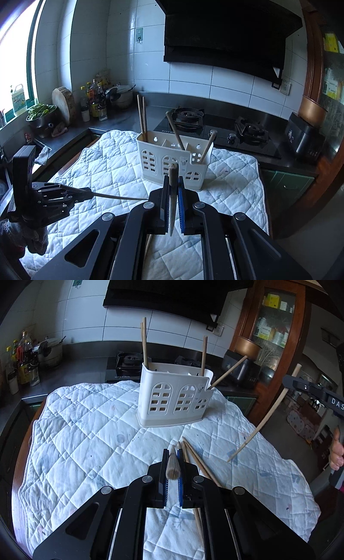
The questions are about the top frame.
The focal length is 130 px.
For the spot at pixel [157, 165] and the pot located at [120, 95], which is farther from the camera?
the pot located at [120, 95]

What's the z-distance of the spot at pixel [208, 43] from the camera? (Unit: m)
about 0.66 m

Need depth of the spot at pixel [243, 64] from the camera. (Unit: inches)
about 27 in

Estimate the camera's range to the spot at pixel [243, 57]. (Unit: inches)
about 26 in

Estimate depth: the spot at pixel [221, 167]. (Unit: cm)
about 46 cm

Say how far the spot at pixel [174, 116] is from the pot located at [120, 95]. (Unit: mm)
about 470 mm

